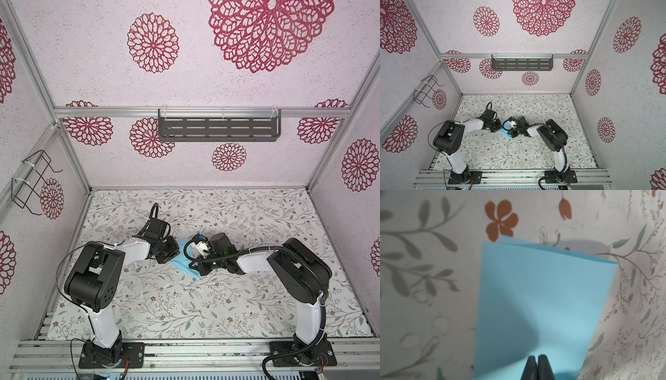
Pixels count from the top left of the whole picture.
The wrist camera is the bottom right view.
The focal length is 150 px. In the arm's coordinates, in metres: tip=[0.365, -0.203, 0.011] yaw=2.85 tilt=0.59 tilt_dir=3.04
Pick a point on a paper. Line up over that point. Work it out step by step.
Paper: at (546, 290)
Where the gripper would land: (530, 354)
Gap right in the image ≈ 0.011 m
Gap up in the image ≈ 0.042 m
Image right, in the arm's axes = (cos(yaw), sin(yaw)) = (cos(2.85), sin(2.85)) = (-0.958, 0.287)
Image up, in the arm's axes = (-sin(yaw), cos(yaw)) = (-0.287, -0.958)
Move = gap right × image right + gap up × image up = 0.011 × (-0.958, 0.287) + 0.042 × (-0.287, -0.958) = (-0.023, -0.037) m
Target = tip + move = (0.365, -0.203) + (-0.023, -0.037) = (0.342, -0.240) m
Distance to move = √((-0.023)² + (-0.037)²) = 0.044 m
Lined up already (within 0.02 m)? 0.044 ≥ 0.02, so no
